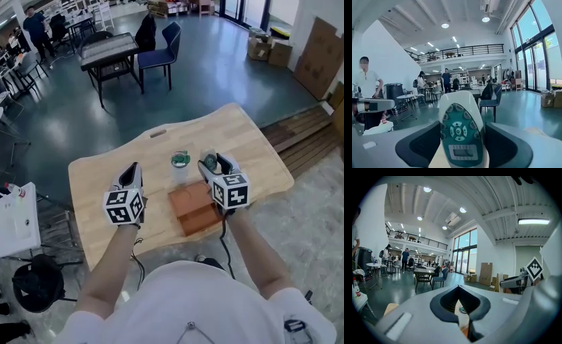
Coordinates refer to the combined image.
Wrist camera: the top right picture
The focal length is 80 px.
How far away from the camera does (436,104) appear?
3.353 m

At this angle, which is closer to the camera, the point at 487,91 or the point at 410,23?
the point at 487,91

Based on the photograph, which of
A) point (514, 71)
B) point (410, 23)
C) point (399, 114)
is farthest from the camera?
point (410, 23)

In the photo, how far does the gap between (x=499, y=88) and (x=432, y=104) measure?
2886 millimetres

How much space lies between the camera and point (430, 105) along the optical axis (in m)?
3.275

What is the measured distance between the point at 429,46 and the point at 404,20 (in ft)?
10.523

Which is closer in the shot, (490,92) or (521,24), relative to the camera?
(490,92)

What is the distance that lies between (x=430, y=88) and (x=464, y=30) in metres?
5.393

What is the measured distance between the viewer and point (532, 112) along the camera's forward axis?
57.74 inches

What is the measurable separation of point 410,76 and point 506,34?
6698 mm

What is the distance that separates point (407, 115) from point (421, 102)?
1500 mm

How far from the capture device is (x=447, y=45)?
698.3cm

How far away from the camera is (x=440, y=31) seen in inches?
240.10

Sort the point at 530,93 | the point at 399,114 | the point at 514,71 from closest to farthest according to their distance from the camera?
the point at 399,114
the point at 530,93
the point at 514,71

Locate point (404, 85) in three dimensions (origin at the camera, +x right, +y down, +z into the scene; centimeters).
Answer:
(-248.6, 6.0, 348.6)

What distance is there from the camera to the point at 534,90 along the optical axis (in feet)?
9.490

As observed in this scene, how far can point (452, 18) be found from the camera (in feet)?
17.229

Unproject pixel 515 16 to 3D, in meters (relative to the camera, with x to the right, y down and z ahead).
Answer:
(3.180, -3.827, 2.964)

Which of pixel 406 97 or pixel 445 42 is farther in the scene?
pixel 445 42

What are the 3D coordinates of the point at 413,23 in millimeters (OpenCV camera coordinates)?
(-3550, -4828, 5116)

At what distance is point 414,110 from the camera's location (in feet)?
9.084

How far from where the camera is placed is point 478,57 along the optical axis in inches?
222.01

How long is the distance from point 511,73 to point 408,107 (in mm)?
5760
